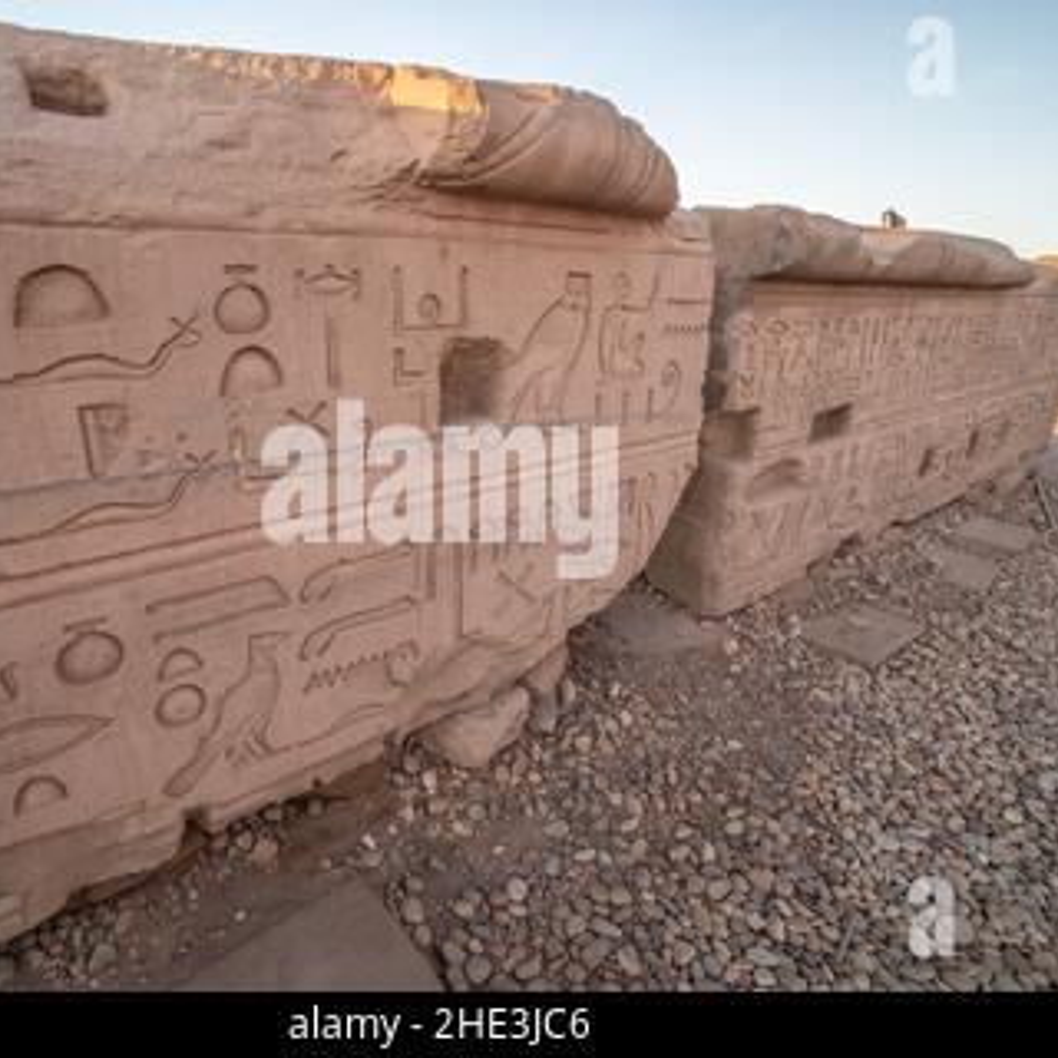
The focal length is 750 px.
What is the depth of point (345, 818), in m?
1.65
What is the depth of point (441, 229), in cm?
145.8
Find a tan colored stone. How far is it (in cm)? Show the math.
Pixel: (857, 391)
Endpoints: (649, 567), (1023, 262)
Size in the image = sqrt((1023 - 649)**2 + (567 - 262)**2) = 483 px
Physical size ~ 170.0 cm
Distance = focal length * physical size / size in the image = 750 * 170.0 / 483 = 264.0 cm
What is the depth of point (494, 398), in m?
1.68
